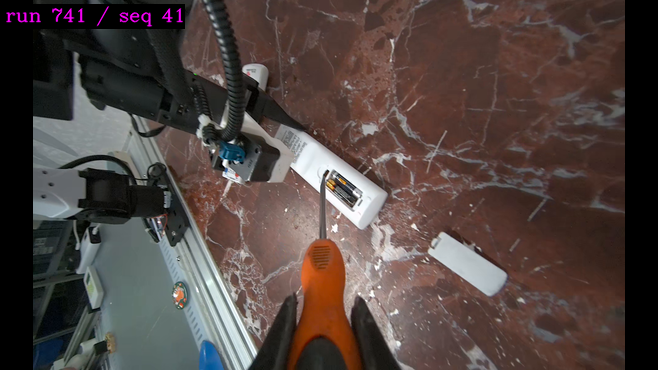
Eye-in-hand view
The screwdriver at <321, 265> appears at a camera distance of 9.0 centimetres.
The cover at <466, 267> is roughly 2.5 centimetres across.
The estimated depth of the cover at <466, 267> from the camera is 19.3 centimetres.
